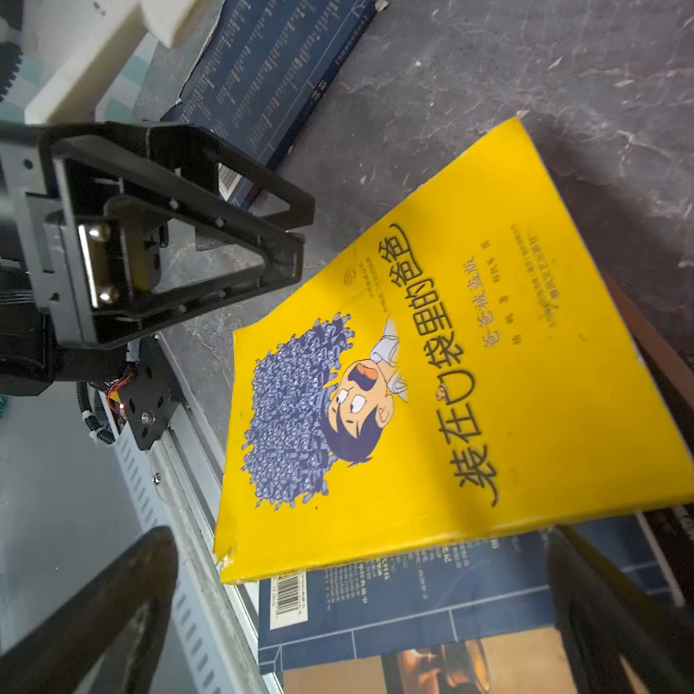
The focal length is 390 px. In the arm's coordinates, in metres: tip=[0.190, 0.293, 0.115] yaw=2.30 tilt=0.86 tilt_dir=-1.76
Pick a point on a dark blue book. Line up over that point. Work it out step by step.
Dark blue book: pixel (281, 44)
Spot straight below the gripper: (444, 518)
Offset right in the picture ≈ -0.139 m
Offset up in the picture ≈ 0.285 m
Picture right, in the arm's axes = (cos(yaw), sin(yaw)) = (cos(2.30), sin(2.30)) = (-0.666, 0.746)
Picture up, in the arm's axes = (-sin(yaw), cos(yaw)) = (-0.746, -0.666)
Move = offset right * picture right + offset up * picture up = -0.139 * (-0.666, 0.746) + 0.285 * (-0.746, -0.666) = (-0.120, -0.294) m
Goal = tip + move = (0.190, 0.293) + (-0.120, -0.294) = (0.070, -0.001) m
Distance to move = sqrt((-0.120)^2 + (-0.294)^2) = 0.318 m
Lined up to begin with (within 0.02 m)? 0.318 >= 0.02, so no
